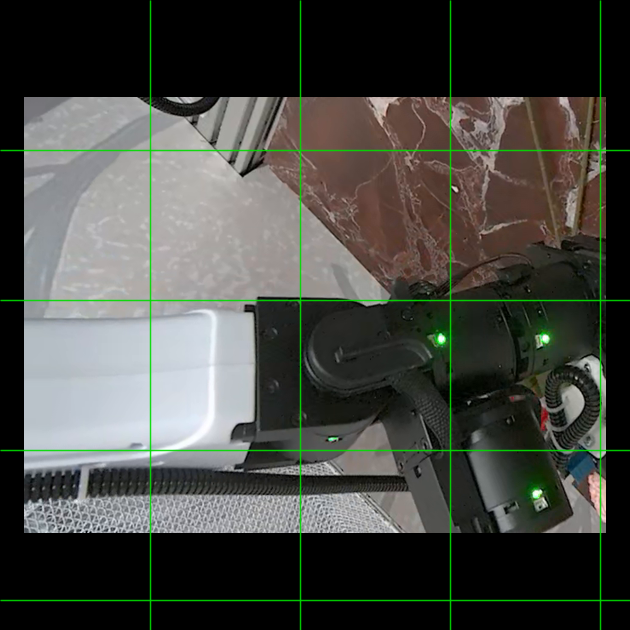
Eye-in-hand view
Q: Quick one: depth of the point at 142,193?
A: Somewhere near 69.3cm.
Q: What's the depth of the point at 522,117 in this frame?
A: Approximately 40.1cm.
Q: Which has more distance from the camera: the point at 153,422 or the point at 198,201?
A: The point at 198,201.
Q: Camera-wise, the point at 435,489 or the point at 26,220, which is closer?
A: the point at 435,489
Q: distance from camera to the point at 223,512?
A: That's 59.5cm.
